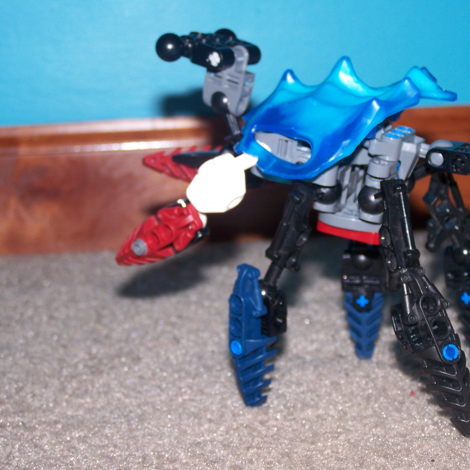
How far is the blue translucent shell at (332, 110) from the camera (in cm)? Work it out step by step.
Opposite edges: (256, 166), (427, 70)
Actual span ≈ 6.9 cm
Span in the image = √((427 − 256)² + (166 − 70)²) = 196 px
Focal length ≈ 1240 px
Depth = focal length × actual span / span in the image = 1240 × 6.9 / 196 = 43.7 cm
